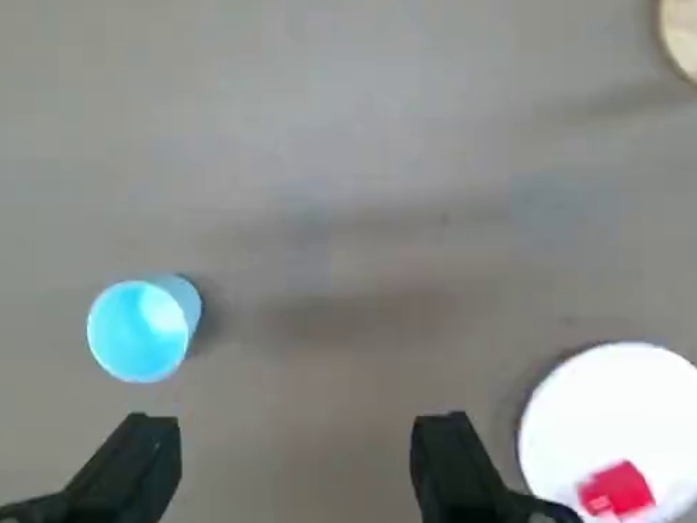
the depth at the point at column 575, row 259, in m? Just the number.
0.484
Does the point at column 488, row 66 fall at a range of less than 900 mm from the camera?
yes
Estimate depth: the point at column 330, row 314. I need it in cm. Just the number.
48.9
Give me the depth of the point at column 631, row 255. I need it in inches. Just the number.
19.1
